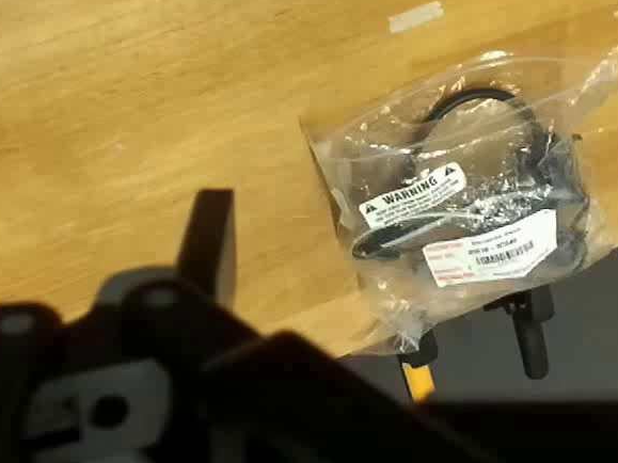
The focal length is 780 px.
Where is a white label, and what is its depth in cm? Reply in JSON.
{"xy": [496, 254], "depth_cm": 61.8}
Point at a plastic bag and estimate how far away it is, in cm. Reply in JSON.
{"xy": [454, 174], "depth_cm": 59.6}
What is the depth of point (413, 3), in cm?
54.6
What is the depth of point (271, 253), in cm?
61.7
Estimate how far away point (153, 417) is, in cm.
11.6
